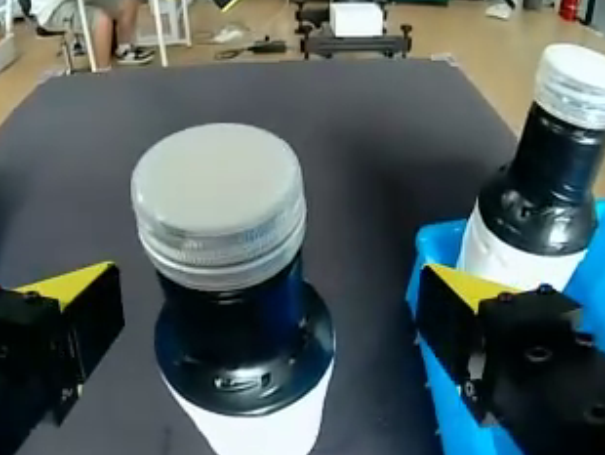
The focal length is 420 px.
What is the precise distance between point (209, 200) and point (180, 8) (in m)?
2.941

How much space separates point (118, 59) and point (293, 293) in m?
2.745

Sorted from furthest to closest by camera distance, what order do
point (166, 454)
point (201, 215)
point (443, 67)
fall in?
point (443, 67), point (166, 454), point (201, 215)

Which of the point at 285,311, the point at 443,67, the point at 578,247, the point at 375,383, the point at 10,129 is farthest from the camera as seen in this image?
the point at 443,67

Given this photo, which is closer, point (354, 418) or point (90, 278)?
point (90, 278)

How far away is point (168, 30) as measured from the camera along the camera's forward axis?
8.357 ft

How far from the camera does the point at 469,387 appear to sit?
0.083 meters

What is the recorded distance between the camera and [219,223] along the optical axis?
0.080 metres

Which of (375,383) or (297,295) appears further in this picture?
(375,383)

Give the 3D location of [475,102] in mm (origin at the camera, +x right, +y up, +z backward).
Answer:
(235, 157, -503)

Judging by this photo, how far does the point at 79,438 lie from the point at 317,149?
0.350 m

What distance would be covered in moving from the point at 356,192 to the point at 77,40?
8.880ft

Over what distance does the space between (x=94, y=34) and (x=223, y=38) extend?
39.80 inches

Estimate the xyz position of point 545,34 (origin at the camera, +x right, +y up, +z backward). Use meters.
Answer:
(2.084, 1.482, -2.751)

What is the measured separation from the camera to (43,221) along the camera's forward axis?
340 mm

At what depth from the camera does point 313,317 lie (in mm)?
135

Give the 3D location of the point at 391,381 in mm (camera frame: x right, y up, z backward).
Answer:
(57, -103, -252)

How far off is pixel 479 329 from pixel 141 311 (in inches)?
10.26

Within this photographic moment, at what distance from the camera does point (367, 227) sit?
0.352 metres

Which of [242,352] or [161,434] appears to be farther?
[161,434]

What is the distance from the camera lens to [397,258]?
1.070 feet

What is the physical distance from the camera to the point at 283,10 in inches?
119.21

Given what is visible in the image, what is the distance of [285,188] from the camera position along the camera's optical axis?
0.285ft
